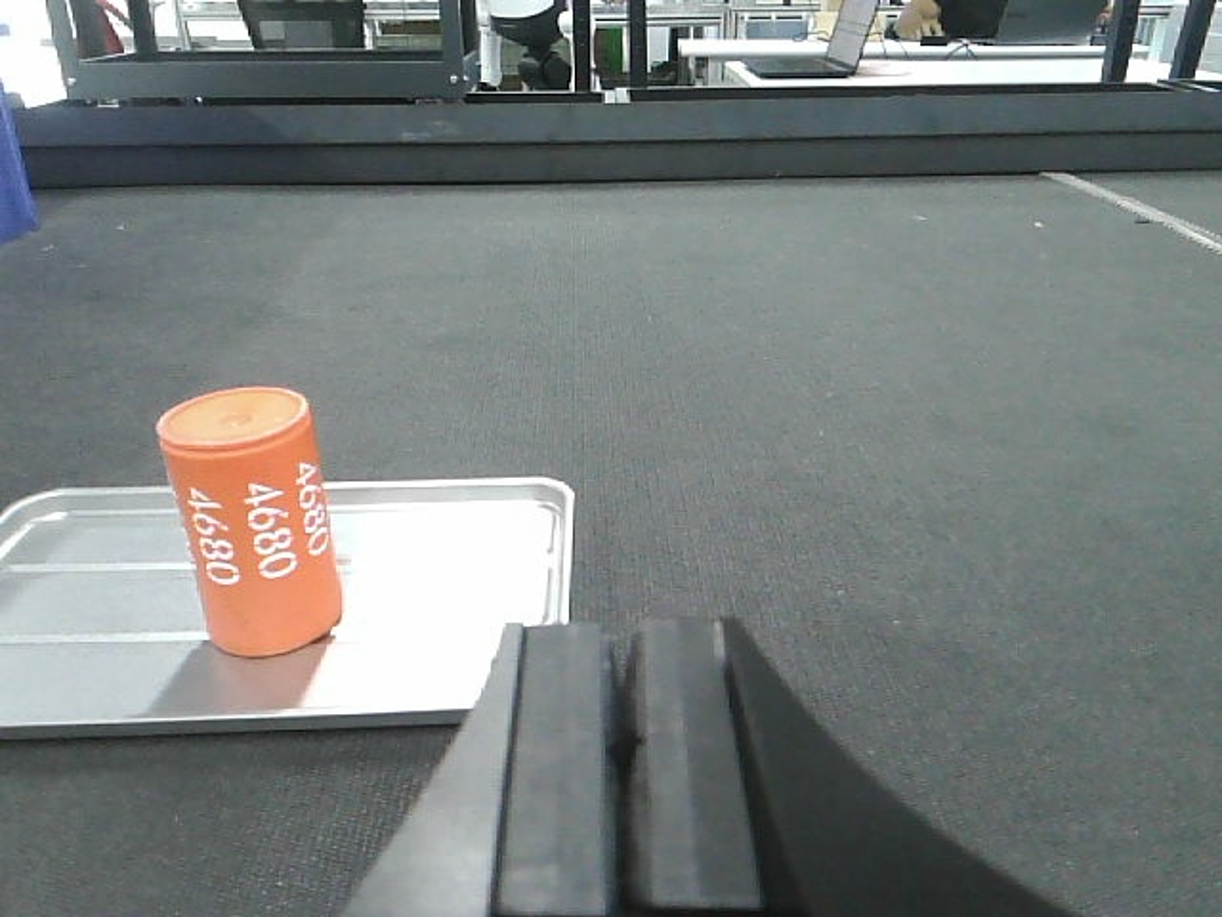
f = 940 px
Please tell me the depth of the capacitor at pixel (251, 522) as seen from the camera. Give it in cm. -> 29.9
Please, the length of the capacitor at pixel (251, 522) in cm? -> 9.2
